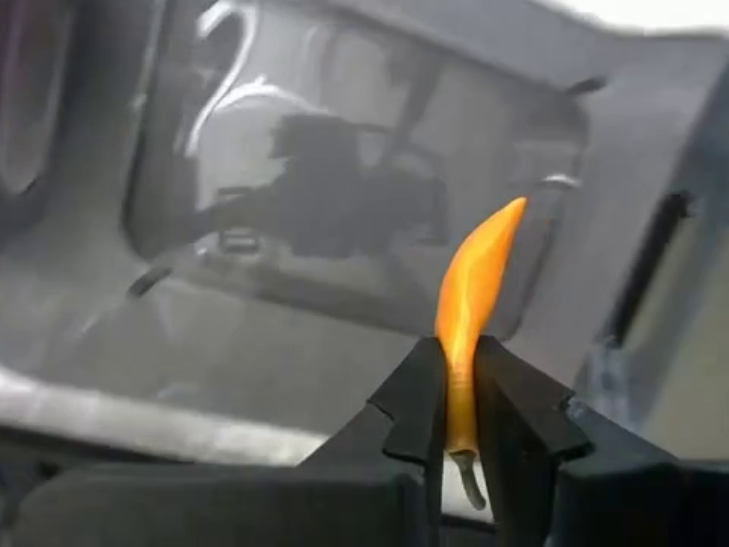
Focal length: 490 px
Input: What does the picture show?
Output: A dark gripper holds an orange chili pepper above a shiny grey surface with a recessed panel and a white mark like the number 2.
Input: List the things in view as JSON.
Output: ["orange chili pepper", "black gripper fingers", "shiny grey surface with a recessed panel", "white mark like a 2"]
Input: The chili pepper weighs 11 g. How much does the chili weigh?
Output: The chili pepper weighs 11 g.
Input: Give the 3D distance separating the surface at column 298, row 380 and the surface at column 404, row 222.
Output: 85 mm
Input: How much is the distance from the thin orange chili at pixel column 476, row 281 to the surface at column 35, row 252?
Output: 179 mm
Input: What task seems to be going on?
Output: The gripper seems to be picking up or placing a chili pepper.
